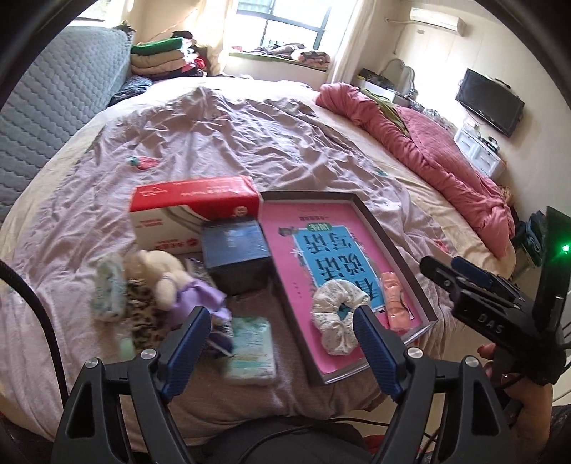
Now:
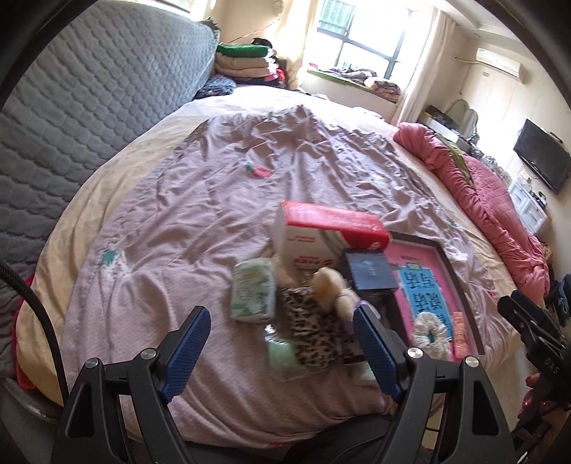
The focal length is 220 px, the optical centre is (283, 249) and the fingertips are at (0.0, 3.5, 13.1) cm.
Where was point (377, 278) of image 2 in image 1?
[237, 249]
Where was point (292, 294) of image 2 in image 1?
[130, 286]
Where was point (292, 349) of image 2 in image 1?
[132, 346]
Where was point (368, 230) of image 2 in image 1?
[225, 195]
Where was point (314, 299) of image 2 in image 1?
[149, 288]
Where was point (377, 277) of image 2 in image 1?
[237, 249]
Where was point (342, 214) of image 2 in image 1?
[198, 184]
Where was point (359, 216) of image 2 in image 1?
[218, 182]
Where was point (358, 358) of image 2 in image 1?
[219, 352]
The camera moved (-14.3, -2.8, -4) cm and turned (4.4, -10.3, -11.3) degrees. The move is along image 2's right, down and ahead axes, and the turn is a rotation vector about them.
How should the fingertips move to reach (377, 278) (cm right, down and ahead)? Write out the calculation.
Match in image 1: (237, 249)
Lens distortion: too large to triangulate
Depth ≈ 29.2 cm
Right of the camera ≈ 13.5 cm
Down from the camera ≈ 4.2 cm
From the fingertips = (right, down, depth) − fingertips = (13.5, 4.2, 29.2) − (0.0, 3.5, 13.1) = (13.5, 0.7, 16.1) cm
Between the fingers? no
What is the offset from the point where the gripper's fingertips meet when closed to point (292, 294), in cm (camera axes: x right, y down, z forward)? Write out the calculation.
Match in image 1: (130, 286)
Lens distortion: too large to triangulate
Depth ≈ 25.1 cm
Right of the camera = (x − centre x) × depth / focal length = (292 − 283) × 25.1 / 220 = 1.0 cm
Down from the camera = (y − centre y) × depth / focal length = (294 − 249) × 25.1 / 220 = 5.1 cm
From the fingertips = (right, down, depth) − fingertips = (1.0, 5.1, 25.1) − (0.0, 3.5, 13.1) = (1.0, 1.6, 12.0) cm
Between the fingers? no
